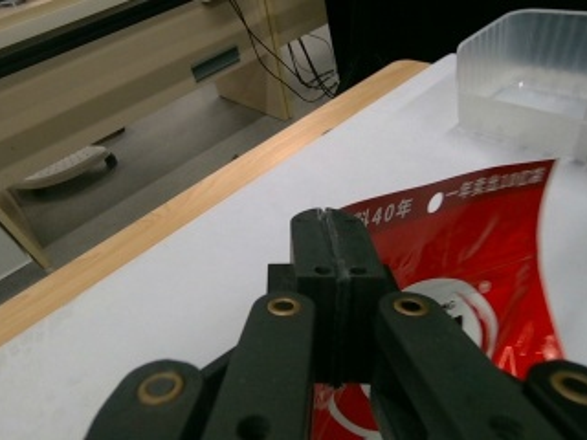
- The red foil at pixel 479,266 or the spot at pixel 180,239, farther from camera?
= spot at pixel 180,239
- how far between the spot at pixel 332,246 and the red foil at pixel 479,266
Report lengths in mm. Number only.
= 113
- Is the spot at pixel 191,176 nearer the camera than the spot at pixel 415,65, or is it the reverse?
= spot at pixel 415,65
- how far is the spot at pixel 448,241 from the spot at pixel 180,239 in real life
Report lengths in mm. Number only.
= 310
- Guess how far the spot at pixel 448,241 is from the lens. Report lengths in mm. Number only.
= 174
